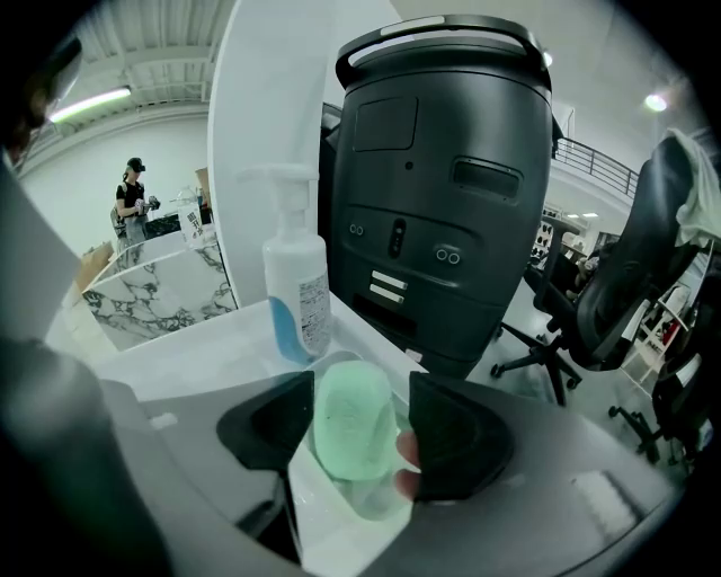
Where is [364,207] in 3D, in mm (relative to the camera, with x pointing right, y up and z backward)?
(8, 192, -382)

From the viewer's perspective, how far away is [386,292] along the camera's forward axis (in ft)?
1.386

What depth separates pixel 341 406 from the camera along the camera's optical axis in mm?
76

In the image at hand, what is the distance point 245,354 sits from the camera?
0.480ft

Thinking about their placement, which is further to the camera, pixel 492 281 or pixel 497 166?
pixel 492 281

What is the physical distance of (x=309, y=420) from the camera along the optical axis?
0.080m

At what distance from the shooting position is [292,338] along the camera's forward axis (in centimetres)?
12.6

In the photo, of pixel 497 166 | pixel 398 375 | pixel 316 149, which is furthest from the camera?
pixel 316 149

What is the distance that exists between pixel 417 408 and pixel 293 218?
0.135 metres

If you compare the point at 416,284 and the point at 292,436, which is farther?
the point at 416,284

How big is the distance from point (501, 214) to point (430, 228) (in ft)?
0.436

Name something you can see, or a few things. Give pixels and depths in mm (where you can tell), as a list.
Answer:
- white pump bottle [296,296]: 112 mm
- office chair [631,282]
- large black bin [445,191]: 266 mm
- clear soap dish [366,498]

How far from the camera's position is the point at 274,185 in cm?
9.0

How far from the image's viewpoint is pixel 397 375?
14.0 centimetres

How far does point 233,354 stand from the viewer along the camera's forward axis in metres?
0.143

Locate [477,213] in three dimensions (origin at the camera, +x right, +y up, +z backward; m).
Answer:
(0.205, 0.133, -0.253)

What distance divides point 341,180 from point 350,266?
0.231 m

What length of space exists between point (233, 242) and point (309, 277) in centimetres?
30.4
